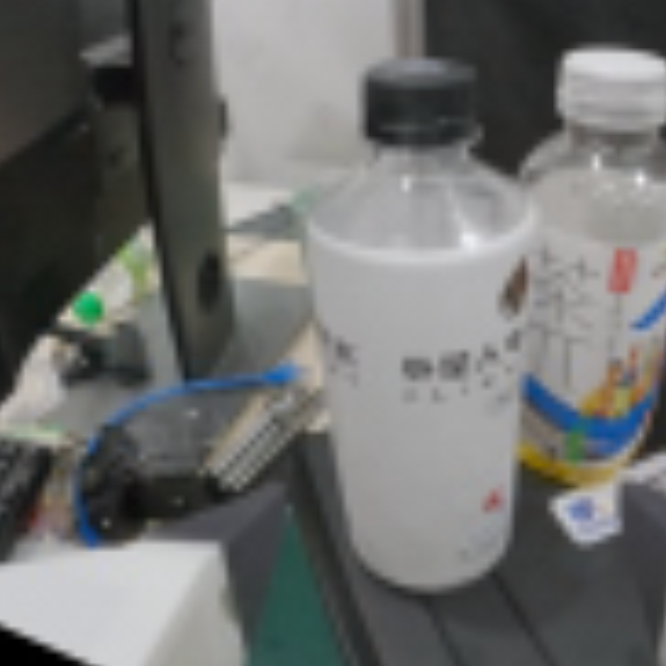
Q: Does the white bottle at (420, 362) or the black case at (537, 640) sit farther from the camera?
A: black case
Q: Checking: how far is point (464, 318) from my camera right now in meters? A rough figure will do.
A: 0.16
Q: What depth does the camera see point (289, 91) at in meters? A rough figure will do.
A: 1.22
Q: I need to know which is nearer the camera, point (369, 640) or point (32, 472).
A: point (369, 640)
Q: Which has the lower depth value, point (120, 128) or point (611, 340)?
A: point (611, 340)
